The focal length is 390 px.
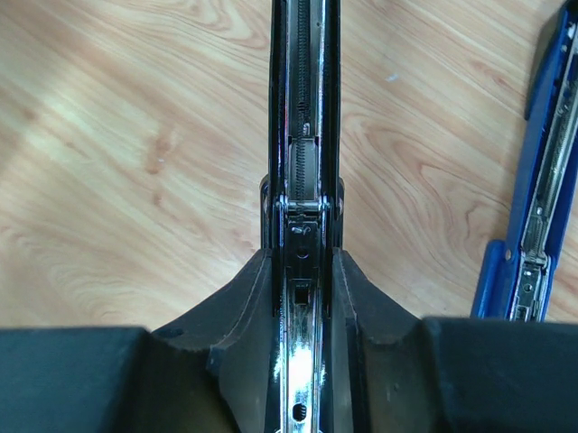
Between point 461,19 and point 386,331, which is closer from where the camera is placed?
point 386,331

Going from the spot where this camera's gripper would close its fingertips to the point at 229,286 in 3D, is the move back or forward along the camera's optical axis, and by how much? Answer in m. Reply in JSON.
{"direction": "back", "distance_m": 0.044}

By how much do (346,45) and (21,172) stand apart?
0.246m

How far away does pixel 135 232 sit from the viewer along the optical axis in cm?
27.0

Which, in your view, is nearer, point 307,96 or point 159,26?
point 307,96

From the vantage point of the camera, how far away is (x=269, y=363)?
0.127 m

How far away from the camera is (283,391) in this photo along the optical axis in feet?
0.437

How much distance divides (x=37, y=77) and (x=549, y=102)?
33.1 cm

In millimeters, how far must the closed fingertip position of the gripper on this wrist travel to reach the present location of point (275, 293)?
21

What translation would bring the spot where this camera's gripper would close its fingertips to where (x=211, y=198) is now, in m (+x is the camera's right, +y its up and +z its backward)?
(-0.049, 0.030, -0.111)

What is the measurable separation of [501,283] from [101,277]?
0.260 metres

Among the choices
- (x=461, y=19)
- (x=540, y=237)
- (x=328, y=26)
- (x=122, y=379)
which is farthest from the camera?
(x=461, y=19)

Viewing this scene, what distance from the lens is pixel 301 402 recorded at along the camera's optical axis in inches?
5.26

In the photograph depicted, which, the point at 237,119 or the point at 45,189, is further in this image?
the point at 45,189

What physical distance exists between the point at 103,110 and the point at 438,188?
23.1 cm

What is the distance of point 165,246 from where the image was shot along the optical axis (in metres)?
0.267

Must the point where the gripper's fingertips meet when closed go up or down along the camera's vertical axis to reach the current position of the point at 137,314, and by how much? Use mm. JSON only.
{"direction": "down", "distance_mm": 51}

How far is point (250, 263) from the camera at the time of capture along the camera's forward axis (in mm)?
127

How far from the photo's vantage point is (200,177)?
261 mm

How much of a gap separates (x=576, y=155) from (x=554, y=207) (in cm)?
2.9

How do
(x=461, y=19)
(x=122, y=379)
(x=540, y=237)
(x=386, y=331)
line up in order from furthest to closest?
(x=461, y=19)
(x=540, y=237)
(x=386, y=331)
(x=122, y=379)

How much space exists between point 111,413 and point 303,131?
10.5cm

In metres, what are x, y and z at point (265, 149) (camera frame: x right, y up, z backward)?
(-0.015, 0.044, -0.253)

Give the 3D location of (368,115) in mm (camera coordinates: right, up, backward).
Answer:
(50, 64, -240)

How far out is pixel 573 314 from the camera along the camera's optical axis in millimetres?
224

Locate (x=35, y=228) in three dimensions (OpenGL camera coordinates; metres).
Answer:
(-0.184, -0.009, -0.284)

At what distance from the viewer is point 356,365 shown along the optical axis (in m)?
0.065
